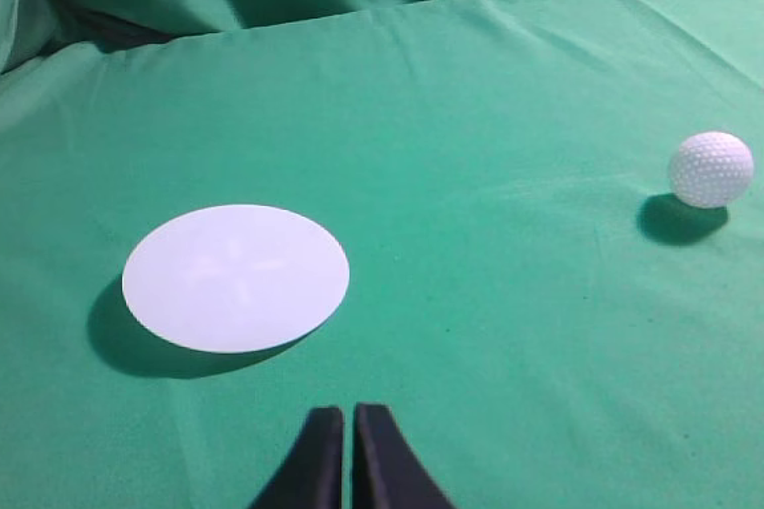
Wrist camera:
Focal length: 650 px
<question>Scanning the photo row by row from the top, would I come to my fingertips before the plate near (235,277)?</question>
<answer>No.</answer>
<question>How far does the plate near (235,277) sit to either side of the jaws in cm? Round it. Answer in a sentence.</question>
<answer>The left/right gap between the gripper fingers and the plate measures 6 cm to the left.</answer>
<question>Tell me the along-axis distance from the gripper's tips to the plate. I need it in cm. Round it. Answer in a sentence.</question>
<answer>Measured along the approach axis, the fingertips are short of the plate by 22 cm.</answer>
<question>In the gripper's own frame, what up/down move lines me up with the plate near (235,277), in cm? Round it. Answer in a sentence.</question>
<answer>The gripper's vertical error to the plate near (235,277), expressed in its own frame, is 5 cm down.</answer>
